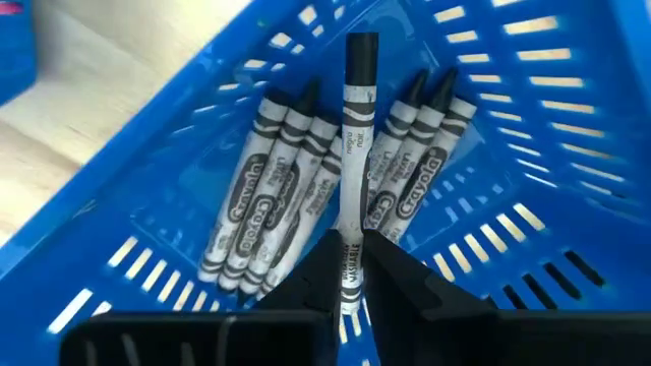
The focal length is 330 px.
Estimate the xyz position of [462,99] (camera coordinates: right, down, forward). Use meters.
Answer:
(0.045, -0.028, 0.107)

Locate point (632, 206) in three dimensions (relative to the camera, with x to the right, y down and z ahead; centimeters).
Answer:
(7.3, 0.5, 7.8)

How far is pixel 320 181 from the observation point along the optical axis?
117mm

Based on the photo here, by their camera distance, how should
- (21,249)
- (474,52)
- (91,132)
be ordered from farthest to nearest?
(91,132) > (474,52) > (21,249)

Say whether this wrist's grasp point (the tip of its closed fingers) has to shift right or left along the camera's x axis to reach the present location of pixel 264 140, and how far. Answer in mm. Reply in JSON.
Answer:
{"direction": "left", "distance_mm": 30}

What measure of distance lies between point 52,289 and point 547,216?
15.2 cm

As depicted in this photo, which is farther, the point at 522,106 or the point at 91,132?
the point at 91,132

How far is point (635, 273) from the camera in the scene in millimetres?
83

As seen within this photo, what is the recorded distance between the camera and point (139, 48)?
9.9 cm

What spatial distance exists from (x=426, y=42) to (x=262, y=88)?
0.172ft

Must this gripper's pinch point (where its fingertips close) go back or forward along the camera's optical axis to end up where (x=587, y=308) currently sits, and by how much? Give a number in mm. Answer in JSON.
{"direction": "back", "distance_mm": 21}

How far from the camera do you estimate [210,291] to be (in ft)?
0.438

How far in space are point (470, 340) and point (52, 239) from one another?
82 millimetres

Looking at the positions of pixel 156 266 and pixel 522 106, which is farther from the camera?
pixel 156 266

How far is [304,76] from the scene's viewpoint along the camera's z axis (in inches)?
4.04

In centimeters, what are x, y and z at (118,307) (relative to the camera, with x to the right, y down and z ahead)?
(-6.8, 4.0, 10.6)

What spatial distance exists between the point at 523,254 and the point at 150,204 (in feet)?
0.432

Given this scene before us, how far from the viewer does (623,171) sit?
0.071 metres

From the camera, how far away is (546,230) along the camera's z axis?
107 mm

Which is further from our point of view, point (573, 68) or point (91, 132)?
point (91, 132)

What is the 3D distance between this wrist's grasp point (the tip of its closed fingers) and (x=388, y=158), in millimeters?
30

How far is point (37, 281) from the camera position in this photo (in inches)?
3.43

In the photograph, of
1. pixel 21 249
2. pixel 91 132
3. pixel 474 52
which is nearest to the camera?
pixel 21 249

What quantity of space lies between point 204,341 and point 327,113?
0.281 ft

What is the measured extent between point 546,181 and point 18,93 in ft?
0.557

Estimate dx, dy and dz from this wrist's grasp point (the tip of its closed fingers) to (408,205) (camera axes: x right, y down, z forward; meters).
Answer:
(0.020, -0.011, 0.010)

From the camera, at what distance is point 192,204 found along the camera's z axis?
12.2cm
